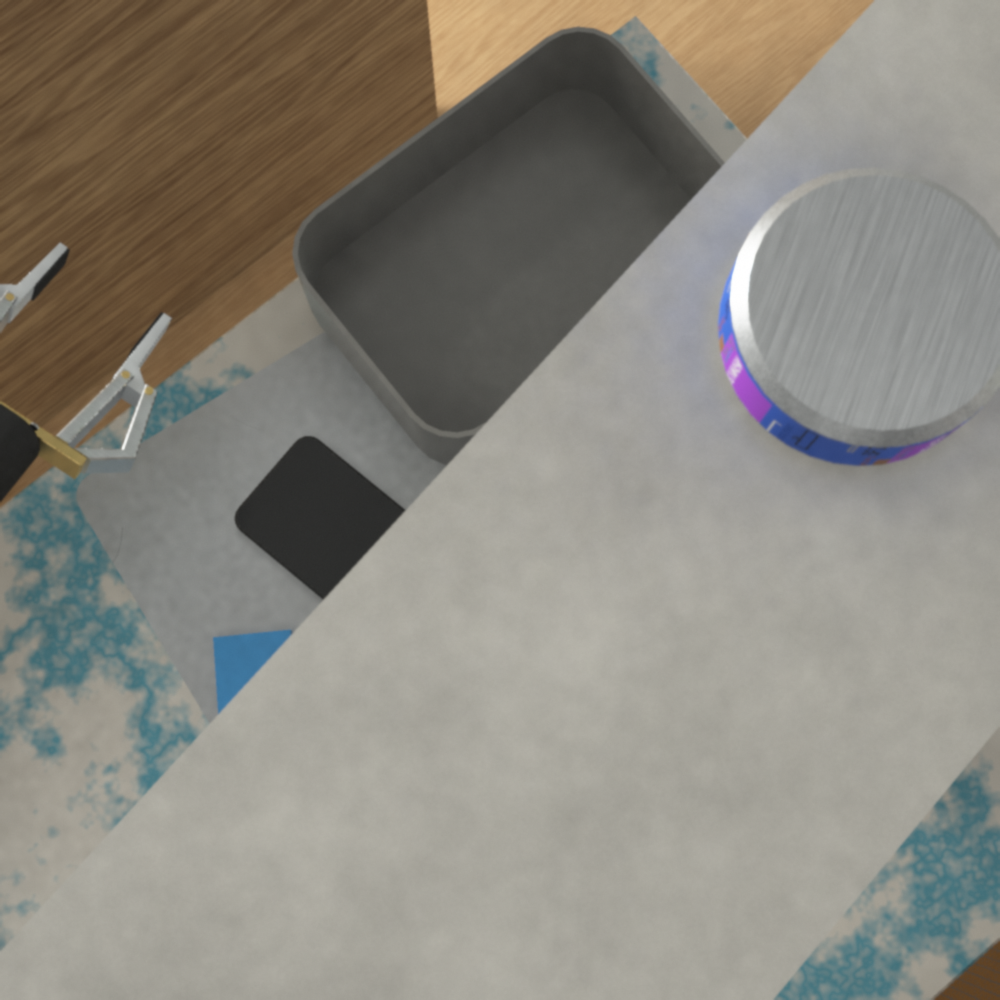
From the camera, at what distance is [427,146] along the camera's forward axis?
3.205 feet

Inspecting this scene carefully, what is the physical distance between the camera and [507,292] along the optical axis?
40.28 inches

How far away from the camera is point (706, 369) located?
480 mm

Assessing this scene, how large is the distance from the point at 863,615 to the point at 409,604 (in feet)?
0.449

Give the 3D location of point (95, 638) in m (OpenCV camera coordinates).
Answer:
(-0.258, 0.088, 0.986)

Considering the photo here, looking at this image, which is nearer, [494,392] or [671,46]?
[494,392]

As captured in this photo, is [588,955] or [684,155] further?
[684,155]

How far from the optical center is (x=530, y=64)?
0.979 meters

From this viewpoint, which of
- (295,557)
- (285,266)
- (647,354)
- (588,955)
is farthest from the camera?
(285,266)

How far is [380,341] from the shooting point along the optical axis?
101.7cm

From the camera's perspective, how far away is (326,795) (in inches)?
17.95

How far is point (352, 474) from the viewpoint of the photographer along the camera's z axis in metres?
0.996

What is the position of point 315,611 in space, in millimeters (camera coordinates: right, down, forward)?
(-56, 34, 466)

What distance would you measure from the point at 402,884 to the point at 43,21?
0.829 m

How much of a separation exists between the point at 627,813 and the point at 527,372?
58.6cm

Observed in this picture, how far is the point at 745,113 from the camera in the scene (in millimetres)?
1743

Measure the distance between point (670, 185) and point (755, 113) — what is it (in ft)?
2.499
